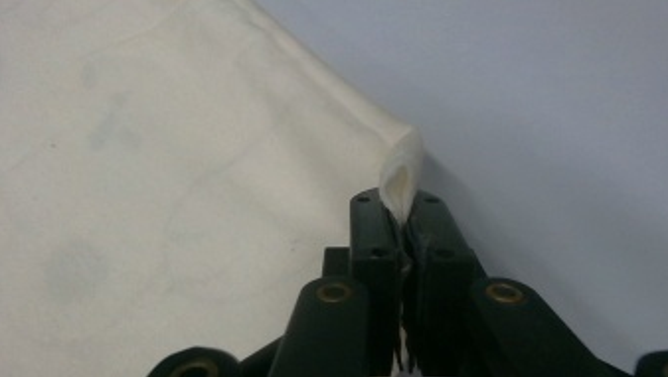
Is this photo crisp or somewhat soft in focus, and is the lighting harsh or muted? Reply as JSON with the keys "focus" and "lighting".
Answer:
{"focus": "somewhat soft", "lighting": "muted"}
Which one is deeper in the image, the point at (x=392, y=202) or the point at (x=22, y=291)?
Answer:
The point at (x=22, y=291).
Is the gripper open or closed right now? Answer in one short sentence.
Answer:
The gripper is closed, pinching a bit of cream cloth.
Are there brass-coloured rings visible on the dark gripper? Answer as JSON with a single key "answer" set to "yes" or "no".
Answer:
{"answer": "yes"}
